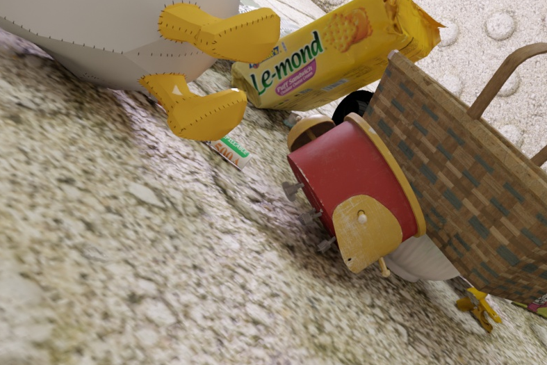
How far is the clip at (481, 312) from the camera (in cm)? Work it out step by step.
Edge pixels: (467, 296), (502, 323)
Physical size ≈ 4.6 cm
Size in the image = √((502 − 467)² + (323 − 296)²) = 44 px
Focal length ≈ 640 px
Depth = focal length × physical size ÷ size in the image = 640 × 4.6 ÷ 44 = 66.9 cm
